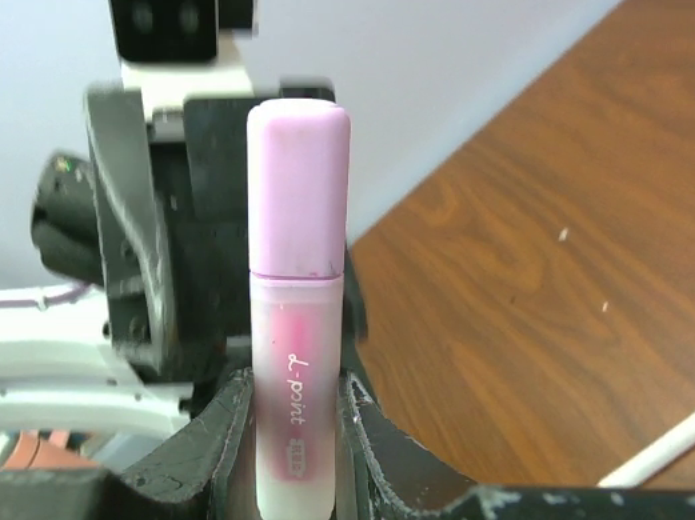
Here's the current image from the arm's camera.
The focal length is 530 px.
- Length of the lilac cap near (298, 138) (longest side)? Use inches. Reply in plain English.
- Maybe 1.5 inches.
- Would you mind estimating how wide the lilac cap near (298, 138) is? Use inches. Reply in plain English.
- Something like 0.9 inches.
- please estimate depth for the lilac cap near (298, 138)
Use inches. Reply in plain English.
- About 4.2 inches.
